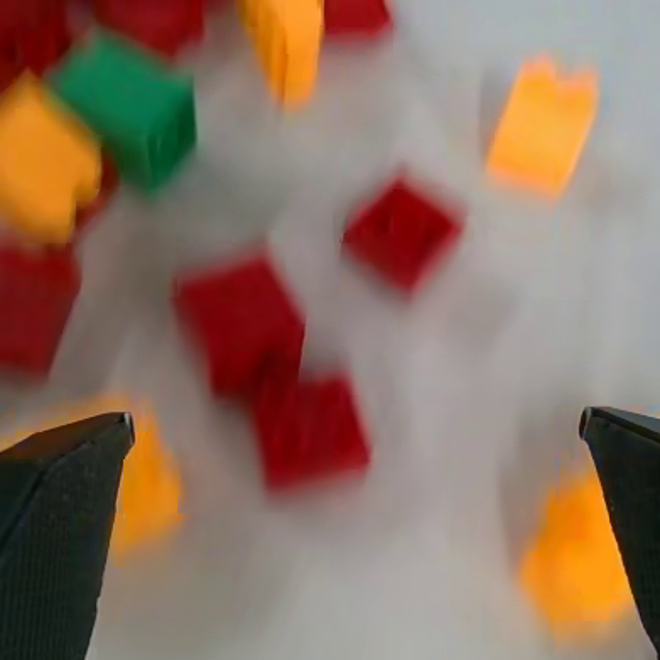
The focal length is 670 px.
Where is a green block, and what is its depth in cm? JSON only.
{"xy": [134, 103], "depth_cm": 20.2}
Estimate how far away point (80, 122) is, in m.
0.201
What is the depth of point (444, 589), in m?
0.181
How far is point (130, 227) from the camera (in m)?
0.218
